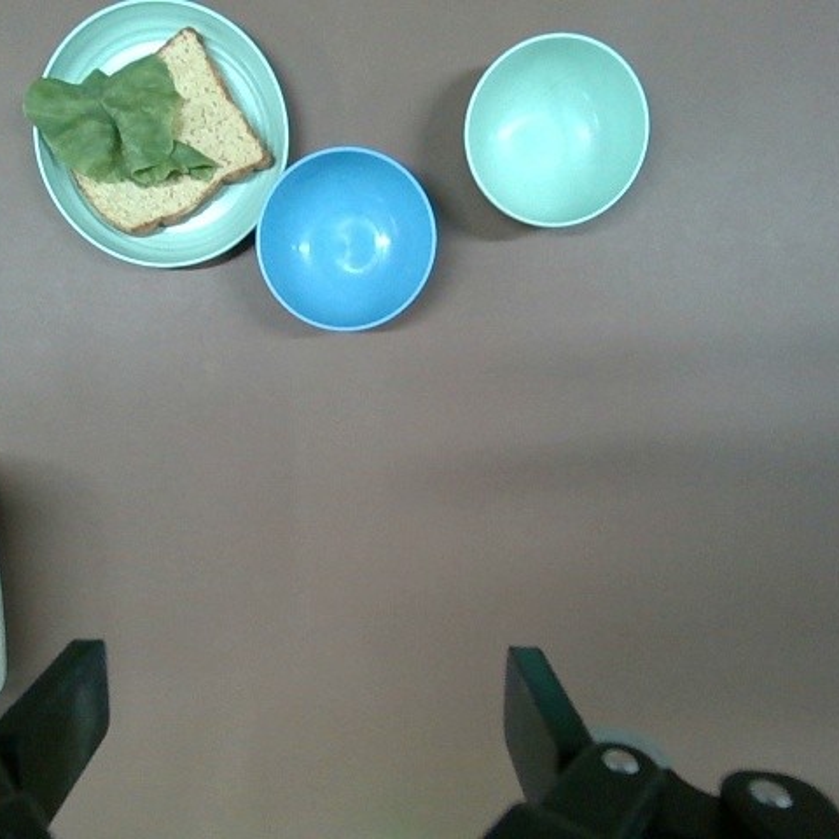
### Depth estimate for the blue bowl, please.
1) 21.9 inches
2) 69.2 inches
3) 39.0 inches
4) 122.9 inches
1) 21.9 inches

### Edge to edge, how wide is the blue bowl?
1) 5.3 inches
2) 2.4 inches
1) 5.3 inches

